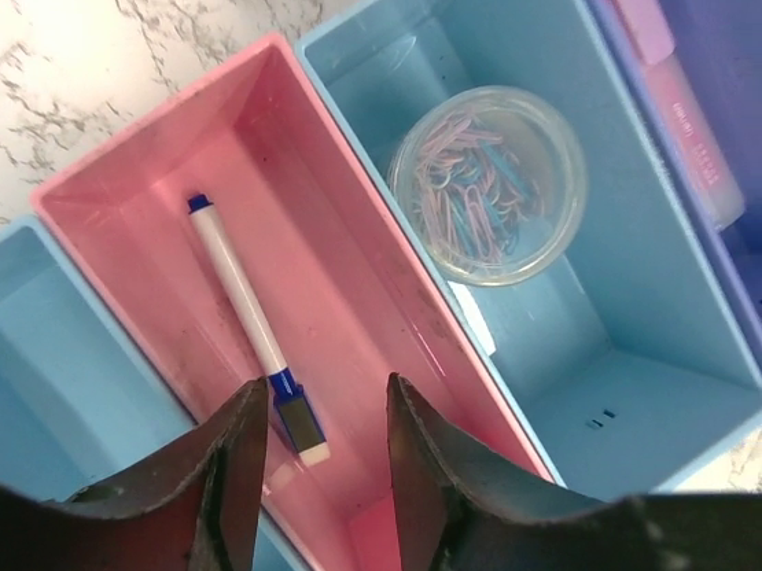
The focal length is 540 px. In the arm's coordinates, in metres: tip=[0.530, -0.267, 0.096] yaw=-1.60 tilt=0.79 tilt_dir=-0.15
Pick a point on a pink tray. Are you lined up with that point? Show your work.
Pink tray: pixel (356, 310)
Going straight down, the gripper lands at: (308, 353)
Error right in the picture ≈ 0.019 m
Error up in the picture ≈ 0.017 m
Picture right, in the arm's axes = (cos(yaw), sin(yaw)) = (cos(-1.60), sin(-1.60)) = (-0.029, -1.000)
Picture up, in the arm's axes = (-sin(yaw), cos(yaw)) = (1.000, -0.029)
Move = error right × picture right + error up × picture up = 0.019 × (-0.029, -1.000) + 0.017 × (1.000, -0.029) = (0.016, -0.019) m
New position = tip + move = (0.530, -0.267) + (0.016, -0.019) = (0.546, -0.286) m
Distance to move = √(0.016² + (-0.019)²) = 0.025 m
Lined up (within 0.02 m)? 0.025 ≥ 0.02, so no
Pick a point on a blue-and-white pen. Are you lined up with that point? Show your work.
Blue-and-white pen: pixel (291, 404)
Going straight down, the gripper lands at: (308, 353)
Error right in the picture ≈ -0.007 m
Error up in the picture ≈ -0.018 m
Picture right, in the arm's axes = (cos(yaw), sin(yaw)) = (cos(-1.60), sin(-1.60)) = (-0.029, -1.000)
Picture up, in the arm's axes = (-sin(yaw), cos(yaw)) = (1.000, -0.029)
Move = error right × picture right + error up × picture up = -0.007 × (-0.029, -1.000) + (-0.018) × (1.000, -0.029) = (-0.018, 0.008) m
New position = tip + move = (0.530, -0.267) + (-0.018, 0.008) = (0.512, -0.259) m
Distance to move = √((-0.018)² + 0.008²) = 0.01970 m
Lined up (within 0.02 m)? 0.01970 < 0.02, so yes
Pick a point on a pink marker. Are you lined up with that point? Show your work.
Pink marker: pixel (706, 176)
Going straight down, the gripper lands at: (308, 353)
Error right in the picture ≈ 0.159 m
Error up in the picture ≈ 0.070 m
Picture right, in the arm's axes = (cos(yaw), sin(yaw)) = (cos(-1.60), sin(-1.60)) = (-0.029, -1.000)
Picture up, in the arm's axes = (-sin(yaw), cos(yaw)) = (1.000, -0.029)
Move = error right × picture right + error up × picture up = 0.159 × (-0.029, -1.000) + 0.070 × (1.000, -0.029) = (0.065, -0.161) m
New position = tip + move = (0.530, -0.267) + (0.065, -0.161) = (0.595, -0.428) m
Distance to move = √(0.065² + (-0.161)²) = 0.174 m
Lined up (within 0.02 m)? 0.174 ≥ 0.02, so no
